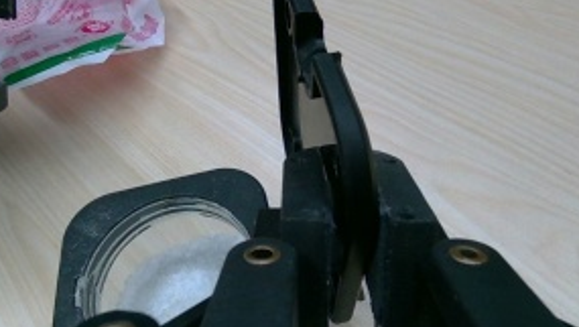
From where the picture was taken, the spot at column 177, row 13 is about 0.375 meters away.
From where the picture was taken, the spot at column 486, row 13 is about 0.344 meters away.
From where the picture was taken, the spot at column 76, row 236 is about 0.157 meters away.
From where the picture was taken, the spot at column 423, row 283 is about 0.075 meters away.
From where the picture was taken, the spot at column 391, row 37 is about 0.333 meters away.
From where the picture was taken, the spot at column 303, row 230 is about 0.079 meters away.
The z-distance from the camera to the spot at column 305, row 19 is 0.105 meters.
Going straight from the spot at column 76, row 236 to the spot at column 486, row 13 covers 0.331 meters.
